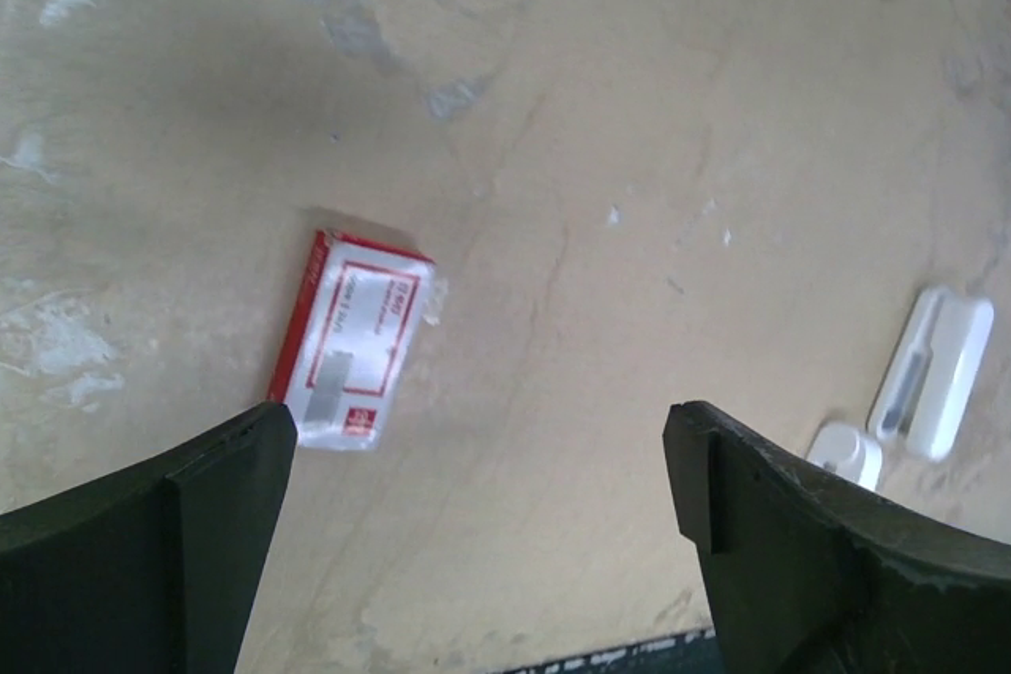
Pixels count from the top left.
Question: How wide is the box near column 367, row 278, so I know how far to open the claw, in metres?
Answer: 0.039 m

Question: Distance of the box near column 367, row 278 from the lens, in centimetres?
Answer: 21.3 cm

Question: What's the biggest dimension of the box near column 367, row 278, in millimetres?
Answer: 70 mm

